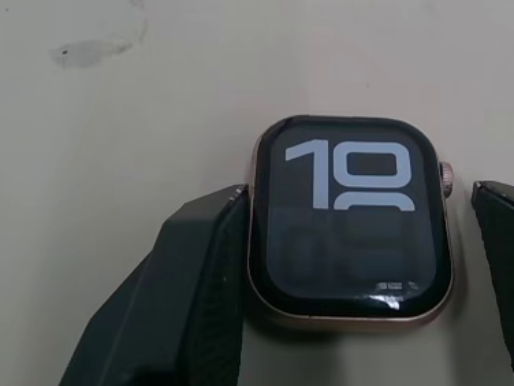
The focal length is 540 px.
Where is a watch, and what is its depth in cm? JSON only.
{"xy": [350, 251], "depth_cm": 9.1}
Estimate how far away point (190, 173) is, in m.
0.106
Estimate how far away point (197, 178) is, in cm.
10.6
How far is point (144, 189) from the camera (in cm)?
10.5
